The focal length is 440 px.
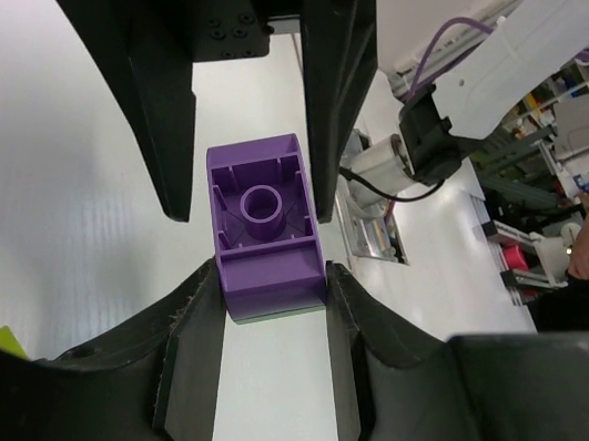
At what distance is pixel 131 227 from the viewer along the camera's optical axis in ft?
1.000

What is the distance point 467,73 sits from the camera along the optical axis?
406 millimetres

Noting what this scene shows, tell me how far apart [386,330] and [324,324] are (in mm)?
338

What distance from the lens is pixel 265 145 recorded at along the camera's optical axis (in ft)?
0.493

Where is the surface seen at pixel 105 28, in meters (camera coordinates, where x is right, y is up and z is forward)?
(-0.063, 0.064, 0.143)

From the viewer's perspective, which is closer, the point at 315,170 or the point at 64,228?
the point at 315,170

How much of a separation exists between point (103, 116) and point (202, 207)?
0.102 metres

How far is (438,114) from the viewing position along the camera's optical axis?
1.451 feet

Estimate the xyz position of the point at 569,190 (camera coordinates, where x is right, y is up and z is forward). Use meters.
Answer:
(1.564, 0.173, 2.444)

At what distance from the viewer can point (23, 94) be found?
0.285 metres

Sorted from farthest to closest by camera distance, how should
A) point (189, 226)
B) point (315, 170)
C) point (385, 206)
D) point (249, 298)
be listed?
point (385, 206)
point (189, 226)
point (315, 170)
point (249, 298)

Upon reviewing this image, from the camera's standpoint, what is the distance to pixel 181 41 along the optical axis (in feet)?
0.616

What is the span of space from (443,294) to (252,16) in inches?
21.57

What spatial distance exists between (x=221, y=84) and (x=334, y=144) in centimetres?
32.7

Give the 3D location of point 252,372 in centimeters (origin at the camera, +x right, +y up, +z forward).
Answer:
(-3.2, -11.6, 33.0)

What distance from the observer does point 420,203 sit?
0.715 meters

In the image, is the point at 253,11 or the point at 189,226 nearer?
the point at 253,11

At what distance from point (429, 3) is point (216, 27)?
2.120 ft

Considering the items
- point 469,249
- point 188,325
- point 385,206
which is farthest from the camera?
point 469,249

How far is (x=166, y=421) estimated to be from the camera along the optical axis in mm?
78

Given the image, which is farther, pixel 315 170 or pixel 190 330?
pixel 315 170

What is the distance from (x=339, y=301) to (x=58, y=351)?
0.202 m

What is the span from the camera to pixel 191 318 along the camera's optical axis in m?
0.097
